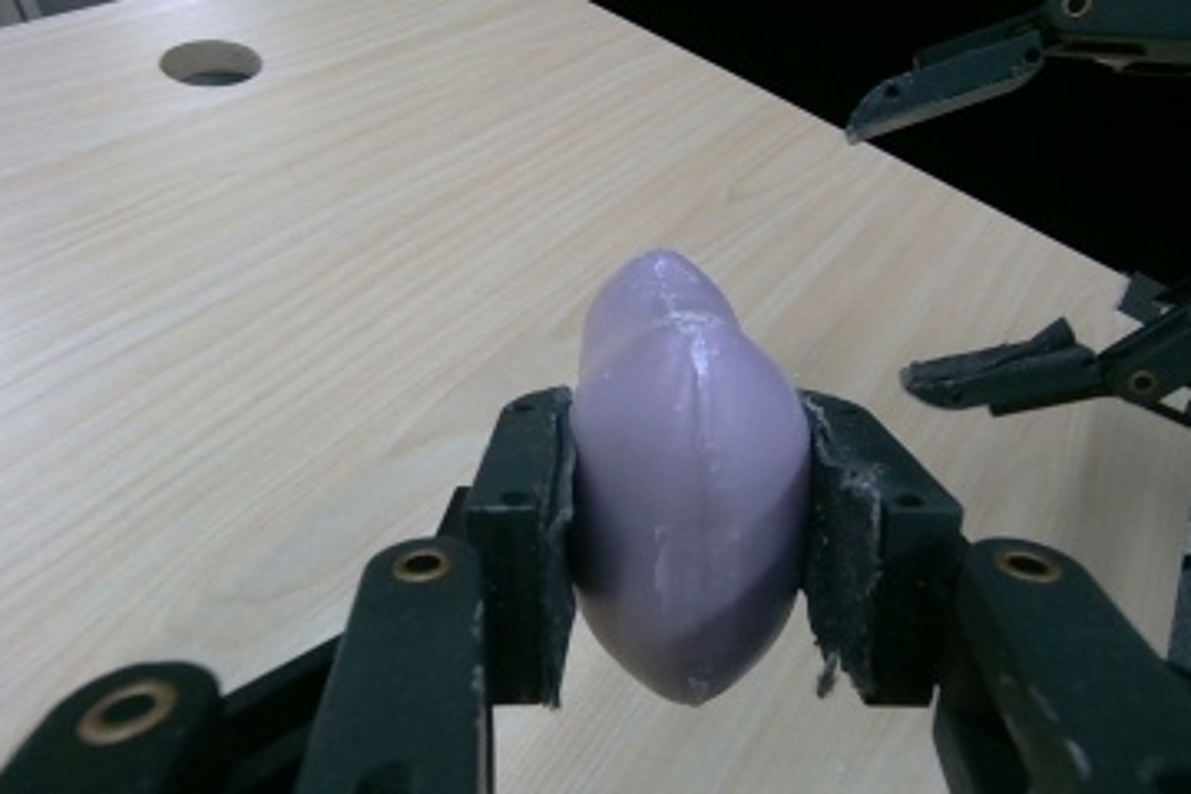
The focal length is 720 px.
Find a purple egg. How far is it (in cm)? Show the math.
Location: (686, 421)
Edges: (580, 478), (805, 478)
Size in pixels = 805 − 580 = 225 px
Physical size ≈ 2.7 cm
Distance from the camera = focal length × physical size ÷ size in pixels = 720 × 2.7 ÷ 225 = 8.6 cm
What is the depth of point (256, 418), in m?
0.255
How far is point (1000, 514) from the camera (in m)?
0.287
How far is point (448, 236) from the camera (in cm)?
33.6
